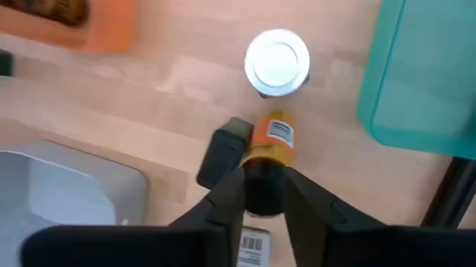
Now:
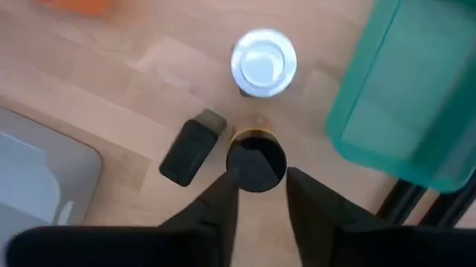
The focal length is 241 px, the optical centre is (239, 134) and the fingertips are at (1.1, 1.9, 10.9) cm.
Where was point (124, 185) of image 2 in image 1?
[170, 201]
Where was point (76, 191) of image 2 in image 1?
[128, 210]
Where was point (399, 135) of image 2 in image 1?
[443, 111]
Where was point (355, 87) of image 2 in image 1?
[379, 69]
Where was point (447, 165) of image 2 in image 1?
out of view
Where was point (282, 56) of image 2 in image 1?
[293, 52]
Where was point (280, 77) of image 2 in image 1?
[295, 73]
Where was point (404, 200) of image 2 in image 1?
[465, 181]
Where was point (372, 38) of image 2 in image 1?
[389, 16]
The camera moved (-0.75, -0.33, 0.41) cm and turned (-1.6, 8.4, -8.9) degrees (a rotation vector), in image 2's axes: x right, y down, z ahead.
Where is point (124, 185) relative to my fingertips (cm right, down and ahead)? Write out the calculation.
In image 1: (170, 201)
Lens distortion: small
With the camera's turn undone = (170, 201) rotated by (1.6, -8.4, 8.9) degrees = (121, 183)
Disparity in x = 121 - 124 = -3 px, too small to triangulate
Depth by eye ≈ 30.2 cm
Right of the camera = (x - centre x) * depth / focal length = (124 - 239) * 30.2 / 241 = -14.4 cm
Down from the camera = (y - centre y) * depth / focal length = (185 - 134) * 30.2 / 241 = 6.4 cm
Offset = (right, down, depth) - fingertips = (-14.4, 6.4, 30.2) - (1.1, 1.9, 10.9) = (-15.5, 4.5, 19.3) cm
Between the fingers? no
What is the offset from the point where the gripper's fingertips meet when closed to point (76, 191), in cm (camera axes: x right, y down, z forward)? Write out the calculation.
In image 1: (128, 210)
Lens distortion: small
With the camera's turn undone = (128, 210) rotated by (1.6, -8.4, 8.9) degrees = (72, 187)
Disparity in x = 72 - 76 = -4 px, too small to triangulate
Depth by eye ≈ 25.1 cm
Right of the camera ≈ -17.1 cm
Down from the camera ≈ 6.1 cm
Offset = (right, down, depth) - fingertips = (-17.1, 6.1, 25.1) - (1.1, 1.9, 10.9) = (-18.2, 4.2, 14.2) cm
Between the fingers? no
